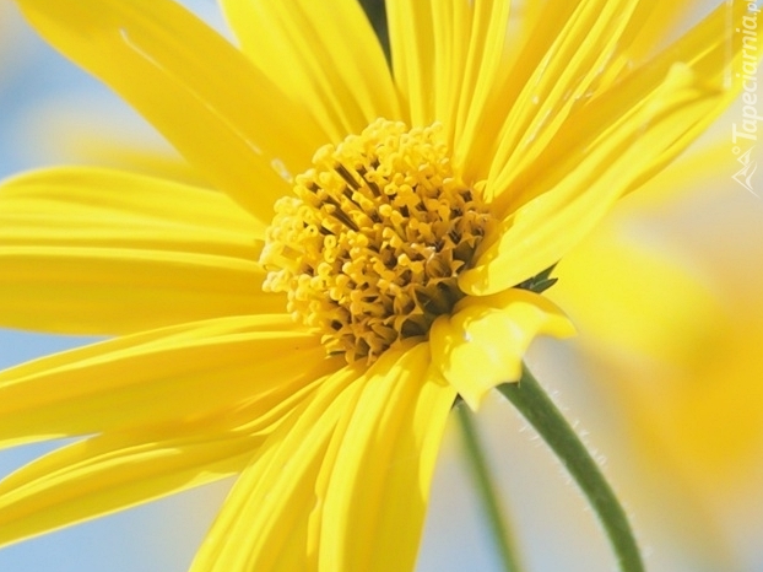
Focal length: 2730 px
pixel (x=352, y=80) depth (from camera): 19.5 centimetres
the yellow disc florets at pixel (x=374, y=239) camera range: 18.6 centimetres
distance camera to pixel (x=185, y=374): 17.4 centimetres
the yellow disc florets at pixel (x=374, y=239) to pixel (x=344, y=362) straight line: 1.0 centimetres
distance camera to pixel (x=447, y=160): 18.6 centimetres
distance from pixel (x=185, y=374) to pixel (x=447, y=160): 2.5 centimetres
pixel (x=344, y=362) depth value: 18.0 centimetres
